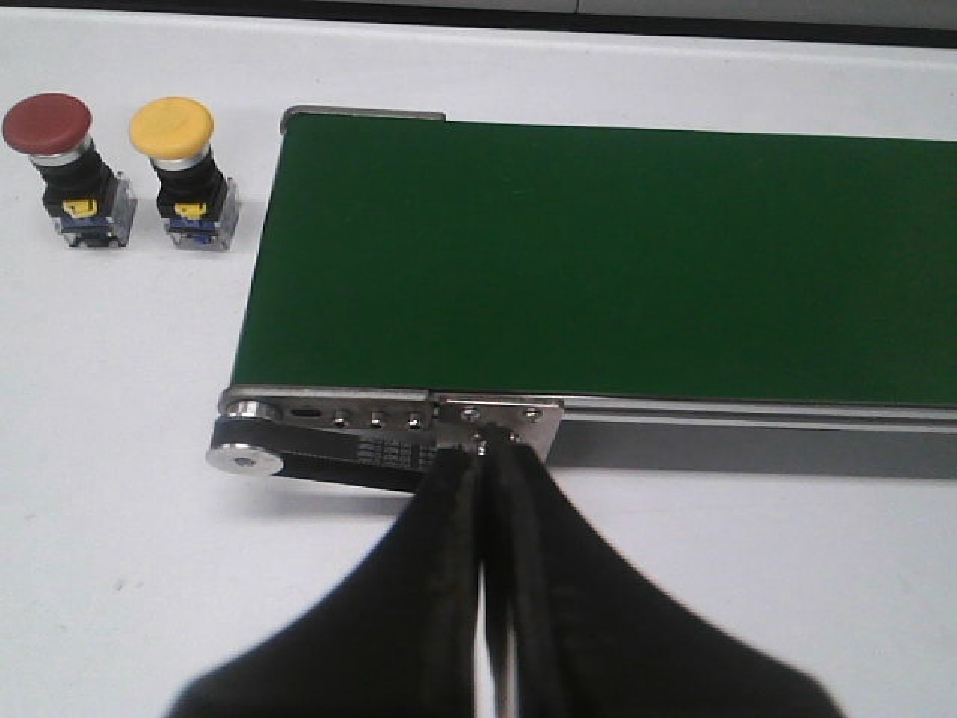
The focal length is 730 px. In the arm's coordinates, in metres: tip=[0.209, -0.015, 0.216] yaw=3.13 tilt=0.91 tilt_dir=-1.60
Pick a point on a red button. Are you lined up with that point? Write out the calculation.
Red button: pixel (48, 123)
Going straight down, the gripper lands at: (446, 691)
Offset right in the picture ~ -0.192 m
Offset up in the picture ~ 0.224 m
Picture right, in the arm's axes = (cos(yaw), sin(yaw)) = (cos(3.13), sin(3.13)) = (-1.000, 0.012)
Picture up, in the arm's axes = (-sin(yaw), cos(yaw)) = (-0.012, -1.000)
Move = offset right * picture right + offset up * picture up = -0.192 * (-1.000, 0.012) + 0.224 * (-0.012, -1.000) = (0.189, -0.226) m
Goal = tip + move = (0.209, -0.015) + (0.189, -0.226) = (0.398, -0.241) m
Length of the move = sqrt(0.189**2 + (-0.226)**2) = 0.295 m
Lined up (within 0.02 m)? 0.295 >= 0.02, so no
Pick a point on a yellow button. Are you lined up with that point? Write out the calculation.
Yellow button: pixel (171, 127)
Going straight down, the gripper lands at: (446, 691)
Offset right in the picture ~ -0.138 m
Offset up in the picture ~ 0.225 m
Picture right, in the arm's axes = (cos(yaw), sin(yaw)) = (cos(3.13), sin(3.13)) = (-1.000, 0.012)
Picture up, in the arm's axes = (-sin(yaw), cos(yaw)) = (-0.012, -1.000)
Move = offset right * picture right + offset up * picture up = -0.138 * (-1.000, 0.012) + 0.225 * (-0.012, -1.000) = (0.135, -0.227) m
Goal = tip + move = (0.209, -0.015) + (0.135, -0.227) = (0.344, -0.242) m
Length of the move = sqrt(0.135**2 + (-0.227)**2) = 0.264 m
Lined up (within 0.02 m)? 0.264 >= 0.02, so no
